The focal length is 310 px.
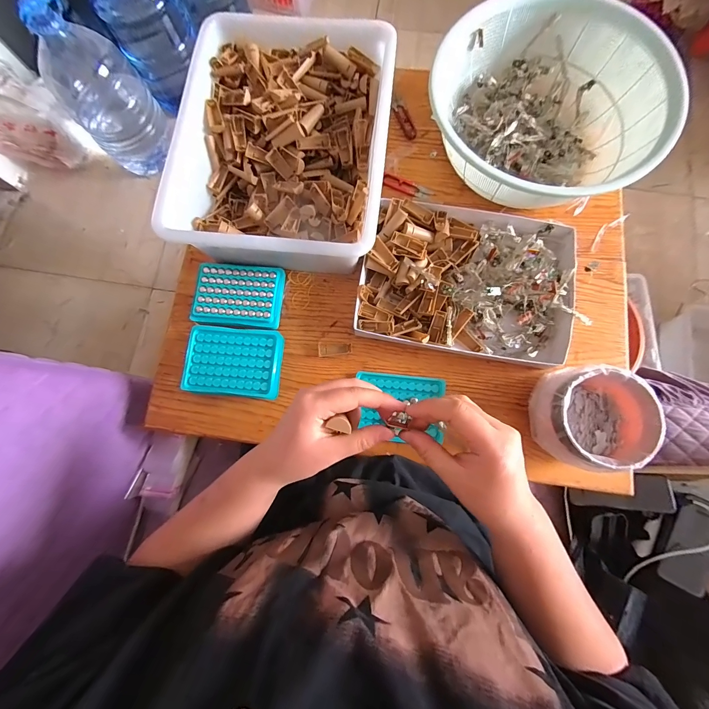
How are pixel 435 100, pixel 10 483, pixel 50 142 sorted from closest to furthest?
pixel 10 483
pixel 435 100
pixel 50 142

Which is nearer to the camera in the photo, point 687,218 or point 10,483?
point 10,483

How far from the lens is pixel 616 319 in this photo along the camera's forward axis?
0.472 meters

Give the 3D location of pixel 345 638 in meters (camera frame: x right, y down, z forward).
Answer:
(-0.005, 0.171, 0.190)

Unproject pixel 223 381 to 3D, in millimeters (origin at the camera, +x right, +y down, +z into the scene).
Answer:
(-186, 39, 446)

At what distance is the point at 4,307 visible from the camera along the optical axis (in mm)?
1051

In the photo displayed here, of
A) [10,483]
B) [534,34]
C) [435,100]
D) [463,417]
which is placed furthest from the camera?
[534,34]

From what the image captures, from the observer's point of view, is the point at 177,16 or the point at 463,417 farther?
the point at 177,16

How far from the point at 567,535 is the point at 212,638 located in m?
0.530

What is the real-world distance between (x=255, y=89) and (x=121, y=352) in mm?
932

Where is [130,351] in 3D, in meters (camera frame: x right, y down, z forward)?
(-0.748, -0.009, 1.053)

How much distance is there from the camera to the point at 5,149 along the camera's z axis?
105.7 cm

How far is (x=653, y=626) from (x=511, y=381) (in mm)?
404

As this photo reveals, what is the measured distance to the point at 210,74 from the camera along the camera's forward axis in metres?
0.468

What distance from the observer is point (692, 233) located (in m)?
1.050

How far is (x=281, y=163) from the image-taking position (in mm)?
479

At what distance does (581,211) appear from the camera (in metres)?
0.513

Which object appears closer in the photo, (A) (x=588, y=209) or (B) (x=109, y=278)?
(A) (x=588, y=209)

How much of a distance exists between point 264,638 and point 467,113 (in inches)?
28.08

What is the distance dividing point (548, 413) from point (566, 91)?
531 millimetres

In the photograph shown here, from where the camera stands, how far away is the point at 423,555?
278mm

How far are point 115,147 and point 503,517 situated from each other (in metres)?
1.638

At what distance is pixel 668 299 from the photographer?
3.441ft
